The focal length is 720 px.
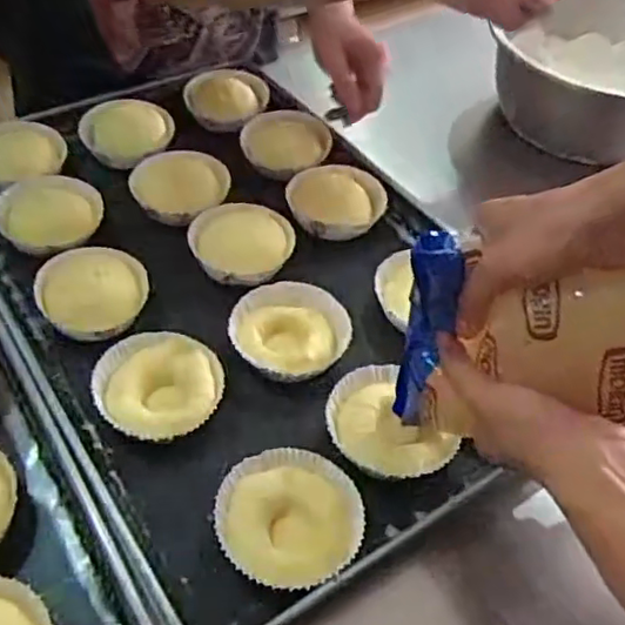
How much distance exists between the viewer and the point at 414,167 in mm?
1533

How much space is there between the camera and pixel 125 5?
743 millimetres

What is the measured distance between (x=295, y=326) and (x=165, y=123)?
321 mm

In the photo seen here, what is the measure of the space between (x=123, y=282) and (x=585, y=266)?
1.216 ft

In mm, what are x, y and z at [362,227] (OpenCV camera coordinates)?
(49, -85, 712)

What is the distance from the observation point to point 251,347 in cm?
58.9

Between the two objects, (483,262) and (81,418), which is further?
(81,418)

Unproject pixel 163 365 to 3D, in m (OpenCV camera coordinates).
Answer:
(-0.121, 0.043, 0.579)

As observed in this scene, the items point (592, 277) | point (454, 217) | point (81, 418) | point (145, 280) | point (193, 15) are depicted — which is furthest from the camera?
point (454, 217)

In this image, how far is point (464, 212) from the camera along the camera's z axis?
2.913 ft

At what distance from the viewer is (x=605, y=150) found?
2.663ft

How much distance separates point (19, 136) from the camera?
2.415ft

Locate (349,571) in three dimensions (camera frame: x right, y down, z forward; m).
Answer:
(0.023, 0.166, 0.464)

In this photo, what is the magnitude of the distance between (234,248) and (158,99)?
0.33 meters

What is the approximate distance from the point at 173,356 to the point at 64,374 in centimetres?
8.8

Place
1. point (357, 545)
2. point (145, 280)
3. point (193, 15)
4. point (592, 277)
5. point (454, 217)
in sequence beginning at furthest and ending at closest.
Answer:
point (454, 217), point (193, 15), point (145, 280), point (357, 545), point (592, 277)

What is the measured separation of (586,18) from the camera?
0.90 m

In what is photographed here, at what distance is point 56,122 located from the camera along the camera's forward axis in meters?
0.79

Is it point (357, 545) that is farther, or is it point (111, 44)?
point (111, 44)

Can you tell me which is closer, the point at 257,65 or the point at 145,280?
the point at 145,280

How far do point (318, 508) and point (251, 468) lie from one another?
0.06 meters

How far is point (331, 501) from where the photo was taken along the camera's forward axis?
50.3 cm

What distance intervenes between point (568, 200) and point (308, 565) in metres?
0.28
